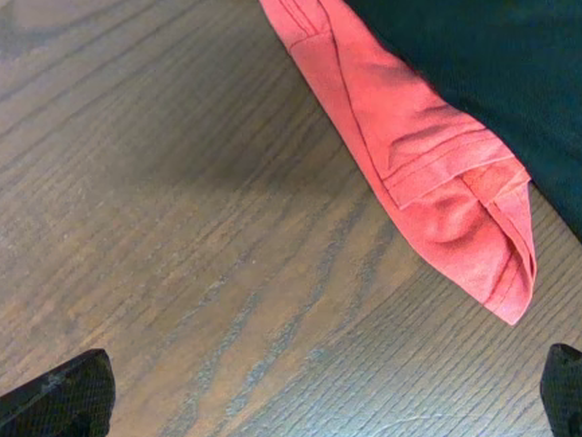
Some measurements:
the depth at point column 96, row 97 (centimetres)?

26.7cm

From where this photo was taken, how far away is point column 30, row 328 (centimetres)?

25.1cm

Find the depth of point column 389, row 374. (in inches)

8.6in

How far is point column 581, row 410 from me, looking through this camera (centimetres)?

7.7cm

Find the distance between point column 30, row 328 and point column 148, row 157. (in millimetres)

115mm

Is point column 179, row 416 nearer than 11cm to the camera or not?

no

